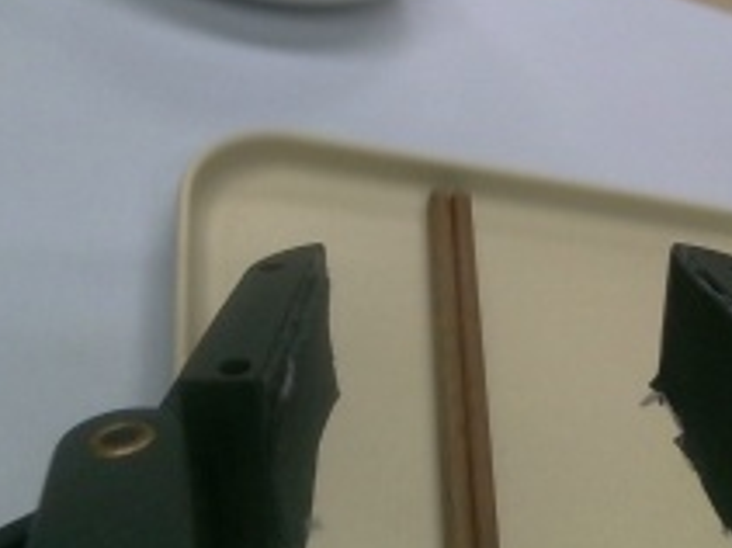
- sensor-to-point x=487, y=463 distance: 0.19 m
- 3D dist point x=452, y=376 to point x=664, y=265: 0.12 m
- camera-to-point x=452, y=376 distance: 0.21 m
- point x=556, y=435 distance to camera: 0.21 m
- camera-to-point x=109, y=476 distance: 0.07 m
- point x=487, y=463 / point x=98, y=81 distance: 0.17 m
